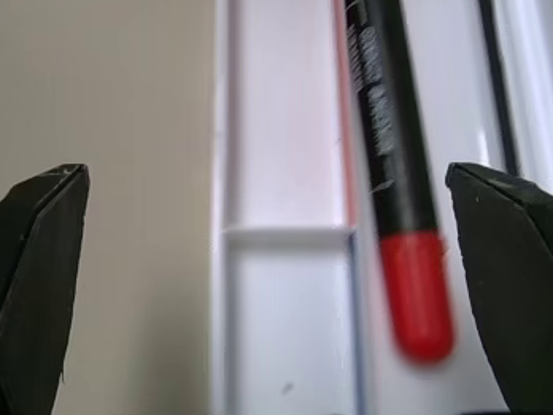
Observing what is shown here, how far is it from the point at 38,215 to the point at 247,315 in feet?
0.292

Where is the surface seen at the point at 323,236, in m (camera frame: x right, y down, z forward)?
(0.013, 0.008, 0.178)

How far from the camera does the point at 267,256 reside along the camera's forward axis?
177mm

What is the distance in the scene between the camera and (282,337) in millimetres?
173

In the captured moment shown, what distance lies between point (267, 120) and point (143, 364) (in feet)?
0.257

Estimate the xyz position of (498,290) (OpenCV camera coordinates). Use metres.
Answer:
(0.036, 0.013, 0.106)

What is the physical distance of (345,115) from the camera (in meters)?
0.187

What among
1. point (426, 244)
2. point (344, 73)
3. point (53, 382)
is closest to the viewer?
point (53, 382)

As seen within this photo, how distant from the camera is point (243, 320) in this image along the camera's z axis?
17.3 centimetres

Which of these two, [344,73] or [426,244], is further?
[344,73]

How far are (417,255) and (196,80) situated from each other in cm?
8.5

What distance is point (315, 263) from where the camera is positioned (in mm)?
177

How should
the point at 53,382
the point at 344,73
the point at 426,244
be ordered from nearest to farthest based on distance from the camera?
the point at 53,382
the point at 426,244
the point at 344,73

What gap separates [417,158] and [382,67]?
0.029 m

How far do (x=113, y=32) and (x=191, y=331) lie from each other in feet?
0.321

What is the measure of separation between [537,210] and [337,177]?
3.49 inches

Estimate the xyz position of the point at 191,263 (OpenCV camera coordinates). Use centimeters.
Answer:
(-2.4, 1.6, 17.8)

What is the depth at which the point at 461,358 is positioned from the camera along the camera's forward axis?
172 millimetres

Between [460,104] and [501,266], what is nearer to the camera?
[501,266]

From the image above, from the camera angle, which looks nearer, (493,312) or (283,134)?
(493,312)

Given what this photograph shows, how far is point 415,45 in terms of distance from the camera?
19.7 cm

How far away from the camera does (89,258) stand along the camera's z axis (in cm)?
17.6

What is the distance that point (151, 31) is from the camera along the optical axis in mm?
198
